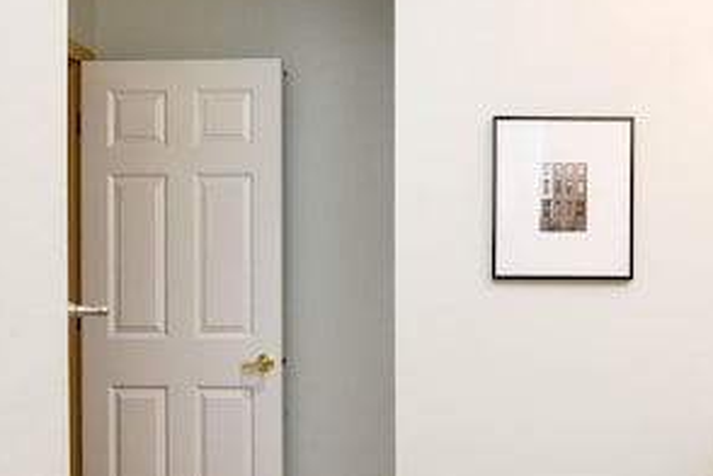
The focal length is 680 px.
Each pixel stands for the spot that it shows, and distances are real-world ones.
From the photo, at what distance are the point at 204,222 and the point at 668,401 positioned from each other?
1923 mm

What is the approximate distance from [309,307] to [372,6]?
1.29 metres

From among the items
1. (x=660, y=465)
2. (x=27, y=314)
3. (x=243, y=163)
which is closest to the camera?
(x=27, y=314)

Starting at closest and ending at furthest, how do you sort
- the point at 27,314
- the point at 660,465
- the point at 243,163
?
the point at 27,314 < the point at 660,465 < the point at 243,163

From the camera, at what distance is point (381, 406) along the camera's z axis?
9.23 ft

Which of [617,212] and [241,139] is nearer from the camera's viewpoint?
[617,212]

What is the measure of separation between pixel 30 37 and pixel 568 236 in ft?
3.93

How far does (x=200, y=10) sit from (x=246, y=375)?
5.09ft

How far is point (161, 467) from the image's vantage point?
2.81 m

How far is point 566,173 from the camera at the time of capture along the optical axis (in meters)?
1.69

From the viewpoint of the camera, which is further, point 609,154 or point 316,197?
point 316,197

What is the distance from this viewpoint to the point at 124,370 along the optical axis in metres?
2.86

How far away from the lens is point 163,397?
284cm

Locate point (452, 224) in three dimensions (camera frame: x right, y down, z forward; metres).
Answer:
(0.25, -0.03, 1.73)

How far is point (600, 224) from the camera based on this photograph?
5.48ft

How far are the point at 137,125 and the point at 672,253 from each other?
7.11 feet

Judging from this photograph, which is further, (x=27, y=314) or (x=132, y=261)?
(x=132, y=261)

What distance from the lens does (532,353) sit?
1677 millimetres

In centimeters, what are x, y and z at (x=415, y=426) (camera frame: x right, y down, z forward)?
(16, 48, 169)

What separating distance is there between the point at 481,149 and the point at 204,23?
5.82 feet

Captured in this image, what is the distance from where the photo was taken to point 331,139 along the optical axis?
2.94 meters

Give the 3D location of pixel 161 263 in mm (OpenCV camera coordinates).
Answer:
(-762, 115, 2877)

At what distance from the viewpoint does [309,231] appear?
2.93 meters
